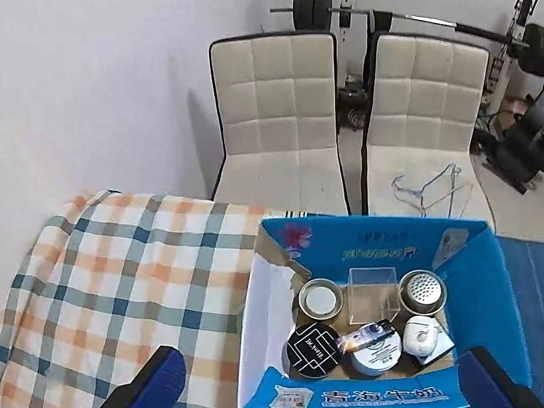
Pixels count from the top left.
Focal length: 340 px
is the blue cardboard box located at (498, 293) down or up from the white round jar in the photo? one word answer
Up.
Going by the picture alone, is the black round tin located at (311, 351) up or down from the plaid? One word.
Down.
Looking at this image, is the black round tin located at (311, 351) narrow enough for a gripper whose fingers open to 5 cm? (yes/no)
No.
In terms of the image's left and right, which way does the plaid go to reach the black round tin located at (311, 351)?
Right.
To get to the glossy white earbud case located at (421, 334) in this view, which way must the pale lid slide, left or right?
Right.
